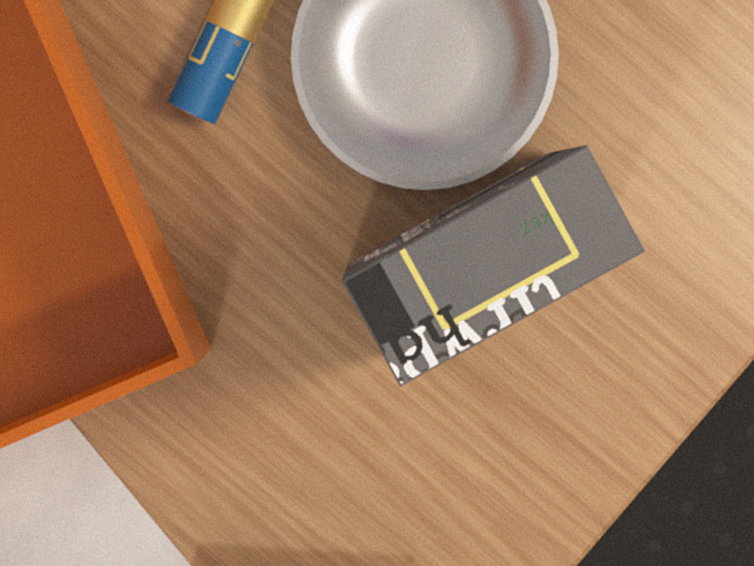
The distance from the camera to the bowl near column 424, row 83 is 90.5 cm.
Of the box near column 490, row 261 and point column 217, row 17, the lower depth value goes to the box near column 490, row 261.
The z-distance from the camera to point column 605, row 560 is 171.8 cm.
